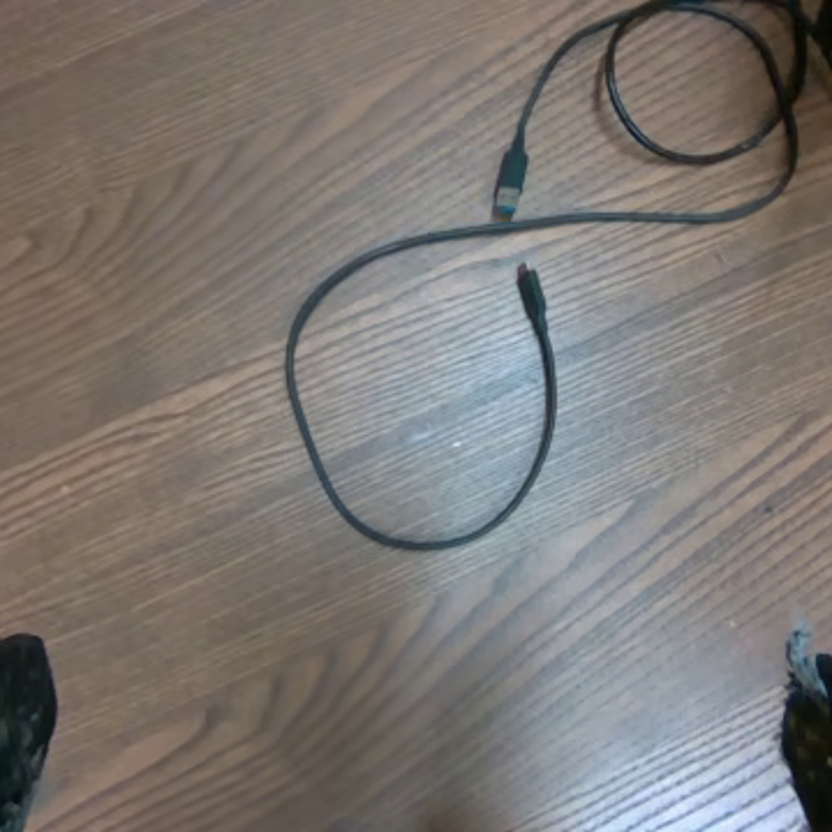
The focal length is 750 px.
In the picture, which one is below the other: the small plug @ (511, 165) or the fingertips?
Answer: the fingertips
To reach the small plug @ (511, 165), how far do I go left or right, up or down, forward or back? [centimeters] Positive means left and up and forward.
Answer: (-4.7, 1.2, 37.9)
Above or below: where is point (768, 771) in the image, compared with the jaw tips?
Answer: below
